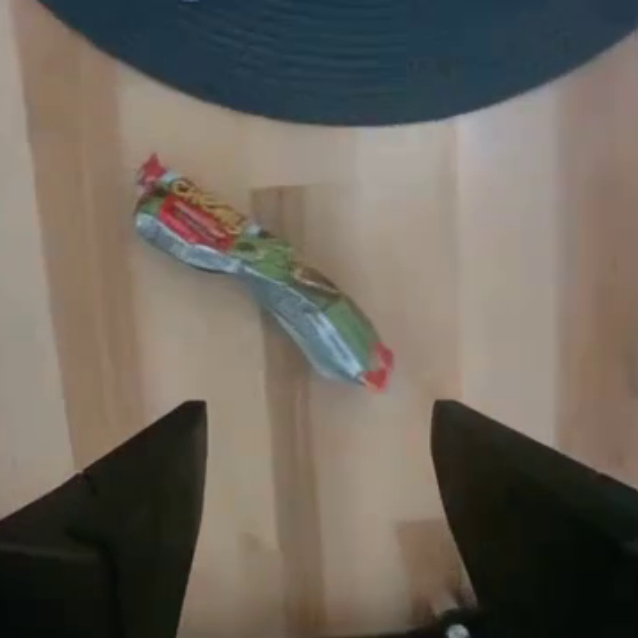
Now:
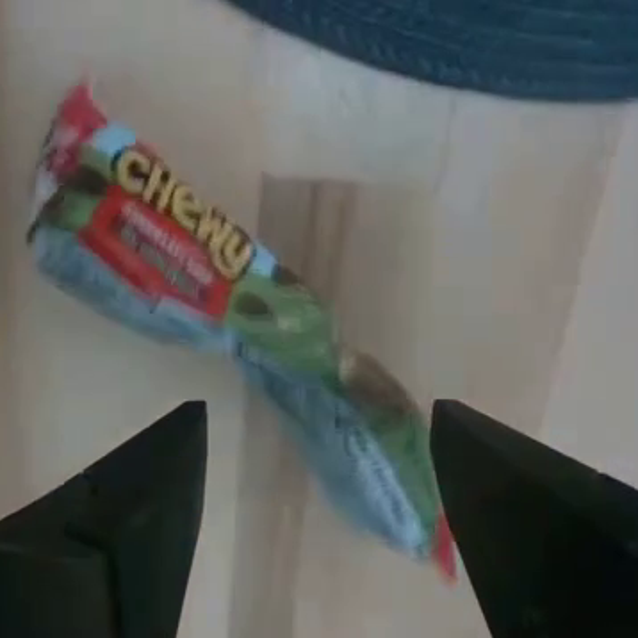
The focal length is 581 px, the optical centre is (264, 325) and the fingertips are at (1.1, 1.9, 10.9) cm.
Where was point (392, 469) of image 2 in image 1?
[339, 334]
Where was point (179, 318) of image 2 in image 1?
[206, 253]
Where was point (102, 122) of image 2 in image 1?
[164, 171]
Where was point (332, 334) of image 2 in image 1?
[287, 256]
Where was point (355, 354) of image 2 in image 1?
[303, 267]
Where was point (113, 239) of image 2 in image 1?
[173, 218]
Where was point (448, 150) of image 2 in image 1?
[354, 160]
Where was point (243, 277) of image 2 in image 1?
[242, 234]
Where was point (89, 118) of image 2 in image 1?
[158, 170]
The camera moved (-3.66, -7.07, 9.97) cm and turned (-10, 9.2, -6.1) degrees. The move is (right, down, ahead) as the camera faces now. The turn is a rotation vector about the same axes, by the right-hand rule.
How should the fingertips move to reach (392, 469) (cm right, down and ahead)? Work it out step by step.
Same point in image 1: (339, 334)
Lens distortion: small
Without the rotation = (339, 334) rotated by (10, -9.2, 6.1) degrees = (250, 235)
Parallax in y = 235 − 469 = -234 px
Pixels from centre = 235 − 325 = -90 px
Depth = (focal length × move down − pixels from centre × move ahead) ÷ parallax = (581 × (-7.07) − (-90) × 9.97) ÷ (-234) = (-4107.67 − (-897.3)) ÷ (-234) = -3210.37 ÷ (-234) = 13.7 cm
Right of the camera = (x − centre x) × depth ÷ focal length = (392 − 264) × 13.7 ÷ 581 = 3.0 cm
Down from the camera = (y − centre y) × depth ÷ focal length = (469 − 325) × 13.7 ÷ 581 = 3.4 cm
From the fingertips = (right, down, depth) − fingertips = (3.0, 3.4, 13.7) − (1.1, 1.9, 10.9) = (1.9, 1.5, 2.8) cm
Would closing now pinch that exact spot? no
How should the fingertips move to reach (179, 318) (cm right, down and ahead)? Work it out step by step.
Same point in image 1: (206, 253)
Lens distortion: small
Without the rotation = (206, 253) rotated by (10, -9.2, 6.1) degrees = (119, 131)
Parallax in y = 131 − 318 = -187 px
Pixels from centre = 131 − 325 = -194 px
Depth = (focal length × move down − pixels from centre × move ahead) ÷ parallax = (581 × (-7.07) − (-194) × 9.97) ÷ (-187) = (-4107.67 − (-1934.18)) ÷ (-187) = -2173.49 ÷ (-187) = 11.6 cm
Right of the camera = (x − centre x) × depth ÷ focal length = (179 − 264) × 11.6 ÷ 581 = -1.7 cm
Down from the camera = (y − centre y) × depth ÷ focal length = (318 − 325) × 11.6 ÷ 581 = -0.1 cm
From the fingertips = (right, down, depth) − fingertips = (-1.7, -0.1, 11.6) − (1.1, 1.9, 10.9) = (-2.8, -2.0, 0.7) cm
Would closing now pinch that exact spot? maybe
